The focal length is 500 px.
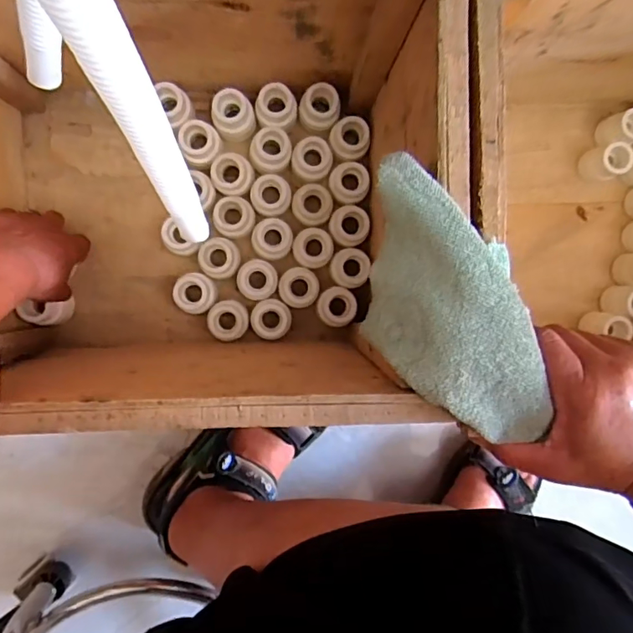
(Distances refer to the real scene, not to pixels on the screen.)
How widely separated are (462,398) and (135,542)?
458mm

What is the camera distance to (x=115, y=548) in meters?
0.58

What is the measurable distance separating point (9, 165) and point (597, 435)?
56.7 cm

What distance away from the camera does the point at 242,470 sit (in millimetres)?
488

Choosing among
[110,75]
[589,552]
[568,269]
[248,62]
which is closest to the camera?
[110,75]

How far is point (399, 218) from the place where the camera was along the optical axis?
0.31 m

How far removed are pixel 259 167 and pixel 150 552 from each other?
0.45m

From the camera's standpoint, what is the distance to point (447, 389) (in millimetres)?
300

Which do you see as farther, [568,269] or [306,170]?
[568,269]

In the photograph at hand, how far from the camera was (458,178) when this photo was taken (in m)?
0.31

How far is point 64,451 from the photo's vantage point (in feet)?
1.87

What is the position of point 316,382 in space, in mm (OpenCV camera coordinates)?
(0, 45, 346)

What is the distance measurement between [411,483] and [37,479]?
16.99 inches

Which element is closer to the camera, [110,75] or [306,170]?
[110,75]

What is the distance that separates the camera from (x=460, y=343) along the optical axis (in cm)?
29.5

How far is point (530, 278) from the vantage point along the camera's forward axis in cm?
60.3

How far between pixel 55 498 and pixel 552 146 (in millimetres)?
705

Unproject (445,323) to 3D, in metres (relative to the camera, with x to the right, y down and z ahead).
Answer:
(0.076, 0.004, 0.297)

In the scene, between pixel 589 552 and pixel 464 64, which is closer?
pixel 589 552

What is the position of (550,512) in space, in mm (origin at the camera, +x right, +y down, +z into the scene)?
(287, 241, 618)

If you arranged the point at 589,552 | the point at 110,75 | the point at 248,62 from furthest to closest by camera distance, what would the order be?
1. the point at 248,62
2. the point at 589,552
3. the point at 110,75

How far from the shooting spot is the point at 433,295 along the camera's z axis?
0.986 feet

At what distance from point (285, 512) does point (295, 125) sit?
0.41 m
